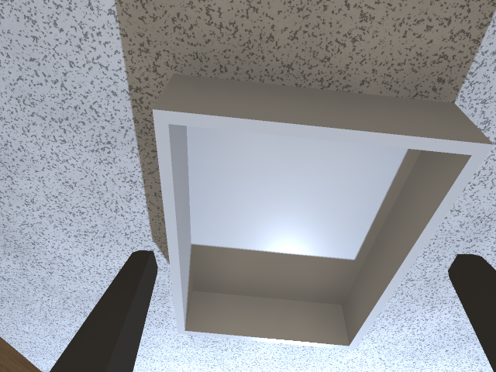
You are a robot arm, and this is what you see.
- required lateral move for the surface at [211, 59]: left
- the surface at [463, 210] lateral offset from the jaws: right by 12.6 centimetres
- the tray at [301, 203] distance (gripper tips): 13.0 centimetres
